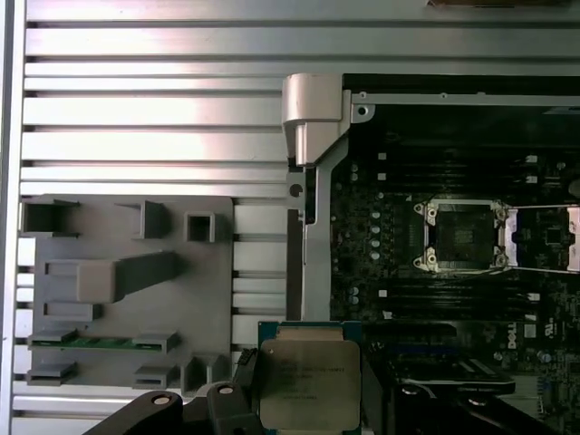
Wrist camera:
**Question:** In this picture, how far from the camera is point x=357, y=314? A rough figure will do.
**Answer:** Somewhere near 366 mm.

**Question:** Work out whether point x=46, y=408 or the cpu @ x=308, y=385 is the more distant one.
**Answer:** I think point x=46, y=408.

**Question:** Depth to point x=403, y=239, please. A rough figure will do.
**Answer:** Approximately 367 mm.

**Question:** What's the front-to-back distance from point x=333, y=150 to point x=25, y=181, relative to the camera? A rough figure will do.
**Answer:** Point x=25, y=181 sits 166 mm further back.

